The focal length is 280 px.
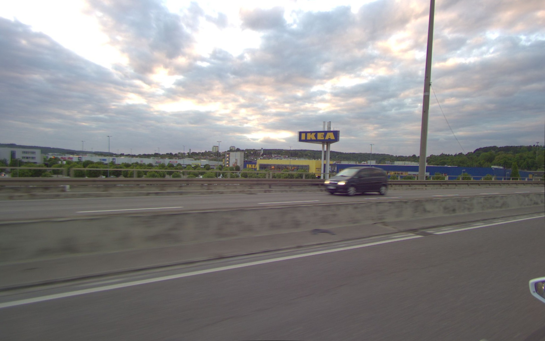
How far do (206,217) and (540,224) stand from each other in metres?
10.3

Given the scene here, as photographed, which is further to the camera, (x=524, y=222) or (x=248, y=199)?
(x=248, y=199)

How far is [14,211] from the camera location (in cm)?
806

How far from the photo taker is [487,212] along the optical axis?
10.3 m

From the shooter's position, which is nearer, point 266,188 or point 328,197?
point 328,197

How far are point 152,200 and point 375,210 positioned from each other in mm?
8605

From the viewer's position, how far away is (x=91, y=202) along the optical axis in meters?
10.2

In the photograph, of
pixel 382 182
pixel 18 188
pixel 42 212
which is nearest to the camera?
pixel 42 212

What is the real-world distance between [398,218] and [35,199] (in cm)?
1319

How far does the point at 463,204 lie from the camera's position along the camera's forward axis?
1013 cm

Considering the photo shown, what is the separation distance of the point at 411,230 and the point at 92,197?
12.1 meters

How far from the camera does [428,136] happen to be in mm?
33747

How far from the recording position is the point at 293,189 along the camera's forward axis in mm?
16974

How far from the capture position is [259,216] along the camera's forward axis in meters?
5.97

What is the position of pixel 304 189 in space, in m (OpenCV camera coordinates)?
(1.84, 1.04, 17.37)

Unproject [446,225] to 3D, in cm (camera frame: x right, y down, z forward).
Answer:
(505, 148, 820)

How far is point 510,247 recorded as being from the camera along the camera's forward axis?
587 cm

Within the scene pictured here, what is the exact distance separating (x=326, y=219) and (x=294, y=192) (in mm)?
9389

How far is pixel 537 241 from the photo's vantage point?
638 cm

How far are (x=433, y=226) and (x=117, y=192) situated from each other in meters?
12.2

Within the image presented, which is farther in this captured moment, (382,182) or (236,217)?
(382,182)

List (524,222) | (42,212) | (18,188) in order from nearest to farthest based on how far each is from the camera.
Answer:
1. (42,212)
2. (524,222)
3. (18,188)

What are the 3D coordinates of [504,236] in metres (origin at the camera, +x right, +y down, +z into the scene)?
(5.68, 1.51, 6.91)
